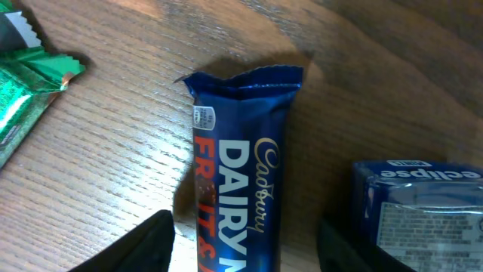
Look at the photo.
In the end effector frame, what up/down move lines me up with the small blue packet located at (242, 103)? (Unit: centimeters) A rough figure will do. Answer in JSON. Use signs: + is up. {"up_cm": 5}
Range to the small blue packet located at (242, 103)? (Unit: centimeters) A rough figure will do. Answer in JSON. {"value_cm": 8}
